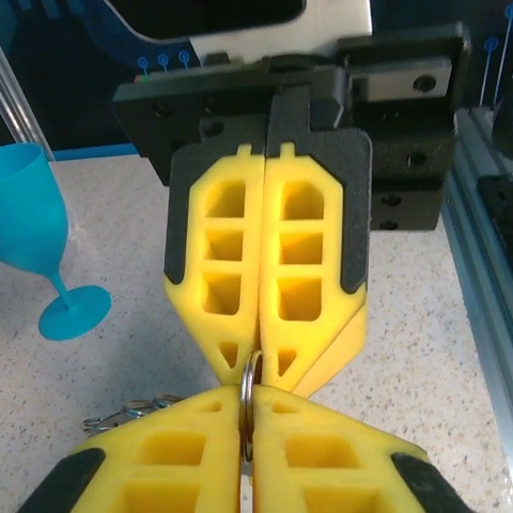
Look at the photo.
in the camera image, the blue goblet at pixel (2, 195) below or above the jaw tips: Above.
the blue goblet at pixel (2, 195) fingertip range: 28 cm.
